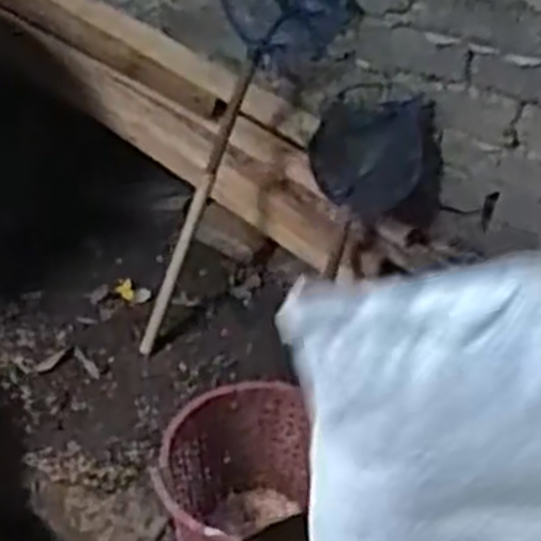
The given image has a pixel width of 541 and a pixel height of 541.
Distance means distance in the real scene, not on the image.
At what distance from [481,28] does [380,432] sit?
4.461ft

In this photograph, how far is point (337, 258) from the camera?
190.7 cm

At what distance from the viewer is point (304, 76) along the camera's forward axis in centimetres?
180.2

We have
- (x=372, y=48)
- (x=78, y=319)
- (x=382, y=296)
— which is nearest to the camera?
(x=382, y=296)

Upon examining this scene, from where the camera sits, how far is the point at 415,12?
1.641 metres

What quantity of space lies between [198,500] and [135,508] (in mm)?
116

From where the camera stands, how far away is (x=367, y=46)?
1.717 metres

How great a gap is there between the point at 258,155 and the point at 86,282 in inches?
18.45

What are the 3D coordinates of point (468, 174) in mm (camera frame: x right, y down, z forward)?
(361, -174, 1774)

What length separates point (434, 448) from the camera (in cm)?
37.0

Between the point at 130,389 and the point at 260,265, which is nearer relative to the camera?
the point at 130,389

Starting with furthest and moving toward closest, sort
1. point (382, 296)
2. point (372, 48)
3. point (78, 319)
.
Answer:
point (78, 319) > point (372, 48) > point (382, 296)

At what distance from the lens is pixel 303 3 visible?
171.8cm

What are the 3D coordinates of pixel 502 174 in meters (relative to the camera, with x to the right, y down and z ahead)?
(0.416, -0.171, 1.751)

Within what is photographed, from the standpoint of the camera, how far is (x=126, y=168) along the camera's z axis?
6.874 ft

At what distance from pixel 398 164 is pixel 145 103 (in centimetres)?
53.4

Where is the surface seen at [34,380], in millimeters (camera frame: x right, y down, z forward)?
(-441, 206, 1754)

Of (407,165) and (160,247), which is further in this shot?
(160,247)

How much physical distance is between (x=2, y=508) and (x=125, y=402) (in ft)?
0.964

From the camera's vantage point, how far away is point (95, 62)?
6.432 feet

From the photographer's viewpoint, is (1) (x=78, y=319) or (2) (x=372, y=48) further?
(1) (x=78, y=319)

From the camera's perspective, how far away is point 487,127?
1708 millimetres

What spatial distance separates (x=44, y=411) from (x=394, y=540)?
135.2 cm
